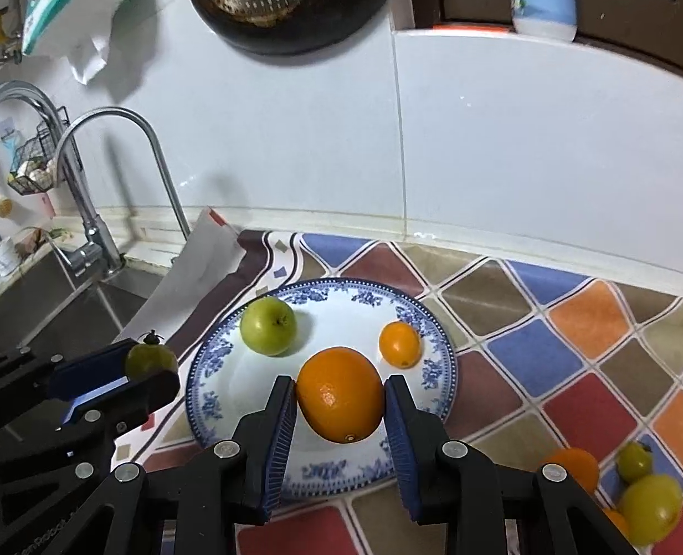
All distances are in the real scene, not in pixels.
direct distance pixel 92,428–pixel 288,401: 7.6cm
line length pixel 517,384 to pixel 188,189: 46.7cm
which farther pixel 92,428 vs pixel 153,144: Pixel 153,144
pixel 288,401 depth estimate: 10.0cm
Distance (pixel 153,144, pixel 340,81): 19.3cm
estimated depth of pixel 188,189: 44.8cm
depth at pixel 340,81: 27.8cm
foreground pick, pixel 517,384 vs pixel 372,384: Pixel 372,384
